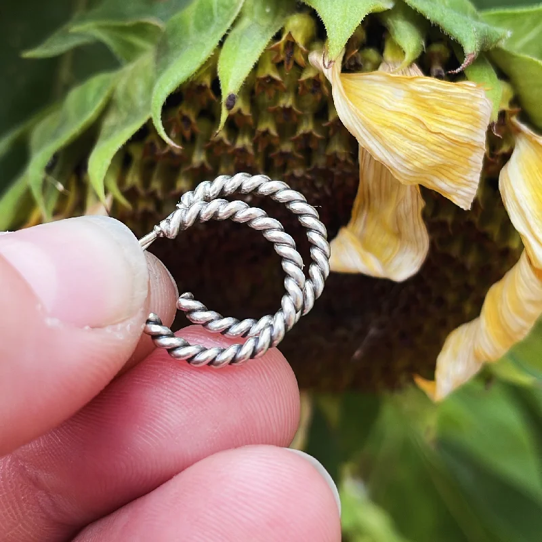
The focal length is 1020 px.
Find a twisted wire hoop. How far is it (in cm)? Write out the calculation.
Pixel: (283, 246)
Endpoints: (213, 365), (274, 181)
Size in the image = sqrt((274 - 213)**2 + (365 - 181)**2) = 194 px
Physical size ~ 2.2 cm
Distance from the camera = focal length * physical size / size in the image = 1020 * 2.2 / 194 = 11.6 cm
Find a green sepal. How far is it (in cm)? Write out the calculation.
Pixel: (122, 118)
Endpoints: (92, 185), (150, 53)
Size in the image = sqrt((150 - 92)**2 + (185 - 53)**2) = 144 px
Physical size ~ 1.8 cm
Distance from the camera = focal length * physical size / size in the image = 1020 * 1.8 / 144 = 12.8 cm
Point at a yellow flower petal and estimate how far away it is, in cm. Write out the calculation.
Pixel: (416, 126)
Endpoints: (309, 57), (481, 165)
Size in the image = sqrt((481 - 309)**2 + (165 - 57)**2) = 203 px
Physical size ~ 2.3 cm
Distance from the camera = focal length * physical size / size in the image = 1020 * 2.3 / 203 = 11.6 cm
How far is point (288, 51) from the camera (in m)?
0.121
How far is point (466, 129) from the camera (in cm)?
11.5
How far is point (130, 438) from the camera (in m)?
0.122
